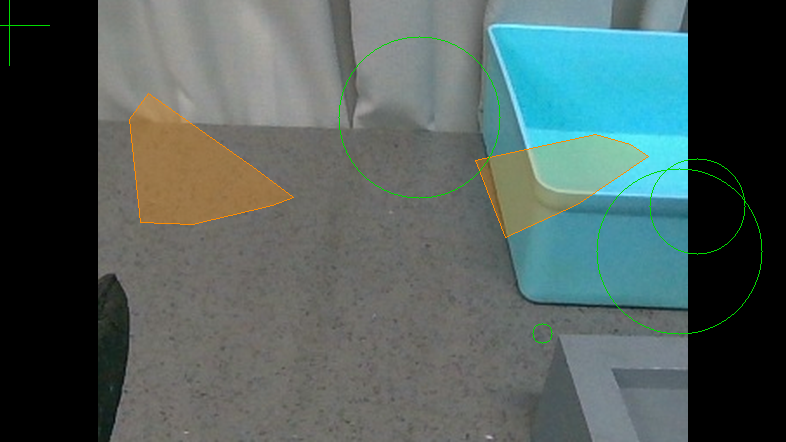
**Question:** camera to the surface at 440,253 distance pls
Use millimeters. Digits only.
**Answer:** 514

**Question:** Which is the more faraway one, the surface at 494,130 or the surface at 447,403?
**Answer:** surface at 494,130

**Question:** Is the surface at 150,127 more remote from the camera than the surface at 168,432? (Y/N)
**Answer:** Y.

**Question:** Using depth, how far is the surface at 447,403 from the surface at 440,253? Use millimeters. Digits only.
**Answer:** 131

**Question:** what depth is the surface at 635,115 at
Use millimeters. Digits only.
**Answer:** 648

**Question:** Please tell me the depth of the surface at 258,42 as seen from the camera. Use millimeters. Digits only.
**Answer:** 596

